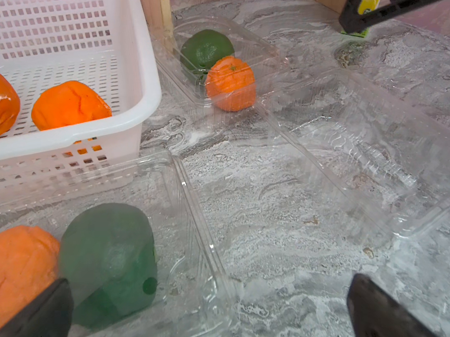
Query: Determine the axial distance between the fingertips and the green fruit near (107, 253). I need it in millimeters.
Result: 53 mm
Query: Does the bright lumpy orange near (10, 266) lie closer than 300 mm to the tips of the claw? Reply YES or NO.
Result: YES
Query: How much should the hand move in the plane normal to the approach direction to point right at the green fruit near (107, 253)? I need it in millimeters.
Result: 61 mm left / 46 mm down
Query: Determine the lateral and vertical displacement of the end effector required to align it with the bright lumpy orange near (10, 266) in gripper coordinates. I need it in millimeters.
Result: 119 mm left / 54 mm down
